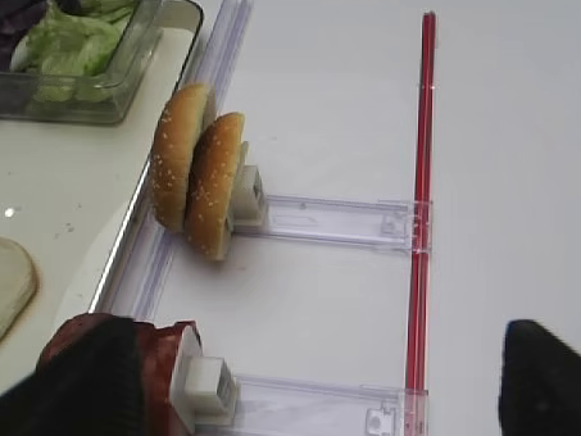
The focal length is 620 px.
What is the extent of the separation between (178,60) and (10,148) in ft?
0.48

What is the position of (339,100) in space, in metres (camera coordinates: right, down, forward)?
(0.038, -0.091, 0.482)

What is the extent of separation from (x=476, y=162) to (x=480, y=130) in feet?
0.10

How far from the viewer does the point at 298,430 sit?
1.111 ft

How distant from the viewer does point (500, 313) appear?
369mm

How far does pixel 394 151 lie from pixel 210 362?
210mm

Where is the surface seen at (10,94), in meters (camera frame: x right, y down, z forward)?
(-0.206, -0.092, 0.472)

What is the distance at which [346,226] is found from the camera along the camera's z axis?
413 millimetres

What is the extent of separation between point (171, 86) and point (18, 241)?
6.53 inches

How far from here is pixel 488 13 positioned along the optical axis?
20.96 inches

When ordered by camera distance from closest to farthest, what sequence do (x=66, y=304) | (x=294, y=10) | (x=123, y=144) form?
(x=66, y=304) < (x=123, y=144) < (x=294, y=10)

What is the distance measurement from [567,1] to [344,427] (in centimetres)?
41.9

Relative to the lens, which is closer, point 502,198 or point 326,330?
point 326,330

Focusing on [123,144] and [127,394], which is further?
[123,144]

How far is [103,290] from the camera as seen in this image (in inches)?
15.25

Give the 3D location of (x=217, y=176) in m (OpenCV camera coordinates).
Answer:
(-0.040, -0.023, 0.345)

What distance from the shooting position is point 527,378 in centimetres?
10.3

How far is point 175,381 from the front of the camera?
29.9 cm

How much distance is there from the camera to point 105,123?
48.0cm

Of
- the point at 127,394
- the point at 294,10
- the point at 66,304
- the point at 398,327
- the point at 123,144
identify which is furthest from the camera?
the point at 294,10

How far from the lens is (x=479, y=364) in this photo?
0.35m

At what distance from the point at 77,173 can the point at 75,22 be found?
0.440 feet

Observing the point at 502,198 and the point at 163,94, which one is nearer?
the point at 502,198
